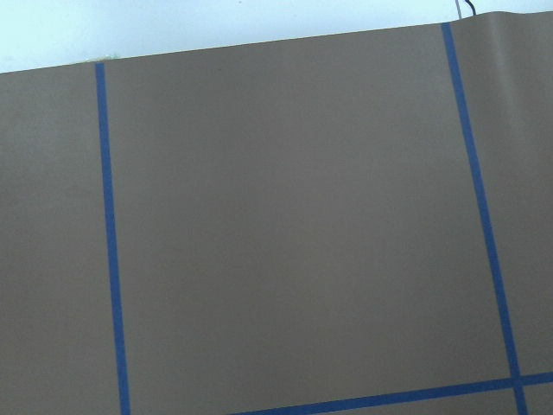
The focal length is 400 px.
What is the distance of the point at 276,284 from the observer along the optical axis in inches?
16.75

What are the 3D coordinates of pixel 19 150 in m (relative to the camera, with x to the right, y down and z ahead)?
(-0.286, -0.066, 0.446)

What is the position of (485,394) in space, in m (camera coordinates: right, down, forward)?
(0.213, 0.189, 0.410)

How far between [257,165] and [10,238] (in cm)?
27.8

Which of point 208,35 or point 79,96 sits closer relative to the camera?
point 79,96

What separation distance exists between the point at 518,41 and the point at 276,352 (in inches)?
17.47

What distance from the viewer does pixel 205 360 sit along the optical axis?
16.37 inches

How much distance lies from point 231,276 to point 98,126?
223mm

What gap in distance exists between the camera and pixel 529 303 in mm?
422

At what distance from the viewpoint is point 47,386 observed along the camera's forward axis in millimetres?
413

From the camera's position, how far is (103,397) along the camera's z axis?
1.349ft

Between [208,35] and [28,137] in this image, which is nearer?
[28,137]

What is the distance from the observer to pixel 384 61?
1.502ft

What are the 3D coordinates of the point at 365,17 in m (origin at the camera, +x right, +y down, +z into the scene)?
(0.118, -0.258, 0.539)

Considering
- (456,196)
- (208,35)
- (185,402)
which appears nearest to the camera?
(185,402)

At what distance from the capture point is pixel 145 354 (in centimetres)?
41.6

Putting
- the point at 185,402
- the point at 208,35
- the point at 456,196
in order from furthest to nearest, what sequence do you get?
the point at 208,35, the point at 456,196, the point at 185,402

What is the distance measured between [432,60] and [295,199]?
0.23 metres

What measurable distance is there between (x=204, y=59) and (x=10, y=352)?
37.8cm

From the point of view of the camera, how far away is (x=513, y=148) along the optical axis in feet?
1.46

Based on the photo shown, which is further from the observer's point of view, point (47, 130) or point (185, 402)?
point (47, 130)

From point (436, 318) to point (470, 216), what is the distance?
115mm

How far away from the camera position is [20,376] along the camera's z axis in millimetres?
414
